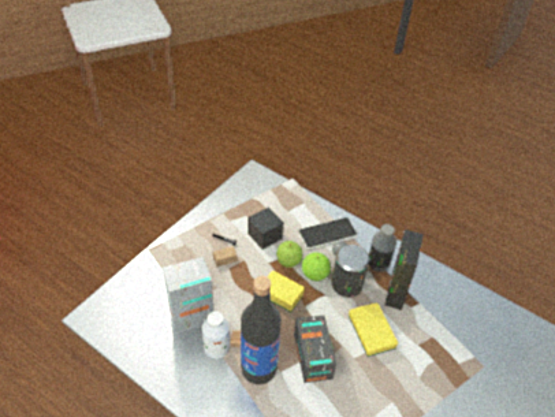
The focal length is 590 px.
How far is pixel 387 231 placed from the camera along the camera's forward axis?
1.351m

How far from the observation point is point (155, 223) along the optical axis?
2506 millimetres

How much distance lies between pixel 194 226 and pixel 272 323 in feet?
1.615

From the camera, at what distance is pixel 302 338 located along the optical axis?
1.219 m

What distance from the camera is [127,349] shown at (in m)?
1.261

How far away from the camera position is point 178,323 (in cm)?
126.3

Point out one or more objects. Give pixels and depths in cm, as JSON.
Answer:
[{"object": "sponge", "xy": [285, 291], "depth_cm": 133.7}, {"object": "cube", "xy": [265, 227], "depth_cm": 142.3}, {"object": "box", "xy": [315, 349], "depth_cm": 120.3}]

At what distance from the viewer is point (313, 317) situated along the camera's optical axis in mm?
1253

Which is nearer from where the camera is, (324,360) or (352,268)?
(324,360)

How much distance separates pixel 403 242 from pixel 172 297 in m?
0.498

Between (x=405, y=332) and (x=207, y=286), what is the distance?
454 mm

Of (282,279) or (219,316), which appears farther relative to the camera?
(282,279)

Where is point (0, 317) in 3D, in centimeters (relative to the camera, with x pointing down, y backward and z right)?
(40.2, -216.7, -101.6)

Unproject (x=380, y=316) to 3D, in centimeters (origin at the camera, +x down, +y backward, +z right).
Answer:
(23.8, -131.4, 22.8)

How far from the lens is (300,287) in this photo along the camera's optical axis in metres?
1.346

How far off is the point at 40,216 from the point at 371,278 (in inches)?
65.07

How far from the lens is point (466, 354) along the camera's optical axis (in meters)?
1.288
